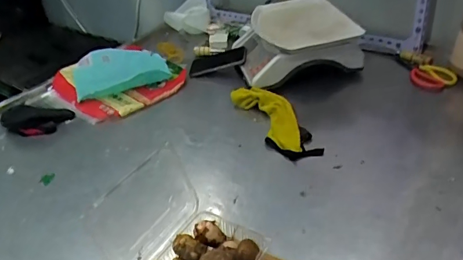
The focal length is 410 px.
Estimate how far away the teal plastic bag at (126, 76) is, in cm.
117.1
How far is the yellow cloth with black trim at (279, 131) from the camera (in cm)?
89.9
